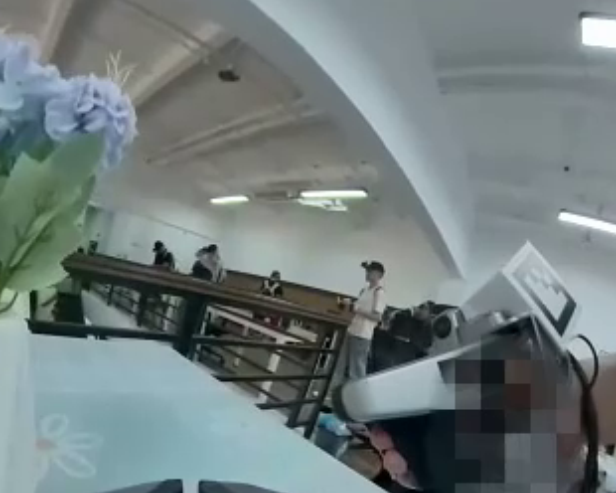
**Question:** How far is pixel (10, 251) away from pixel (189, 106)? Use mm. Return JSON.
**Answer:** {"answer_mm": 4636}

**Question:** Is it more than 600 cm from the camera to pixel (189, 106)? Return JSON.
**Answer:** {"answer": false}

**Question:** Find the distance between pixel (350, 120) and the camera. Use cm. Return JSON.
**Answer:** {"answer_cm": 197.8}

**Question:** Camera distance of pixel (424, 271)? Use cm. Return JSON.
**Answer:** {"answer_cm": 508.9}

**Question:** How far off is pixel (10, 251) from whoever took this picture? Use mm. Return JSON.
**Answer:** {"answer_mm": 92}

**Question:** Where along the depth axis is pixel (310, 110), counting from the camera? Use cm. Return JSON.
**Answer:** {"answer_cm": 384.0}

